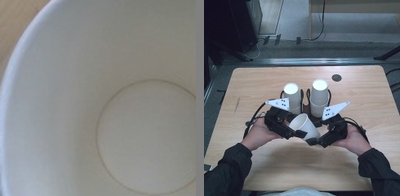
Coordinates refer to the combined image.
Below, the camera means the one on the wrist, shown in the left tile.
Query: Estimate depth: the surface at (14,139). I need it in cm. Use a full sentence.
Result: The depth of the surface at (14,139) is 7.1 centimetres.
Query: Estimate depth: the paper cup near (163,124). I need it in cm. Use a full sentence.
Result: The depth of the paper cup near (163,124) is 10.6 centimetres.
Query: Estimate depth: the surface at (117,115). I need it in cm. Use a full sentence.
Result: The depth of the surface at (117,115) is 10.9 centimetres.
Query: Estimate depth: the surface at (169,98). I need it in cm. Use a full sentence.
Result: The depth of the surface at (169,98) is 10.6 centimetres.
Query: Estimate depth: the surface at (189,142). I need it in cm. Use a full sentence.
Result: The depth of the surface at (189,142) is 10.3 centimetres.
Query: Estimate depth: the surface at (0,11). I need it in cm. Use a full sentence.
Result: The depth of the surface at (0,11) is 31.8 centimetres.
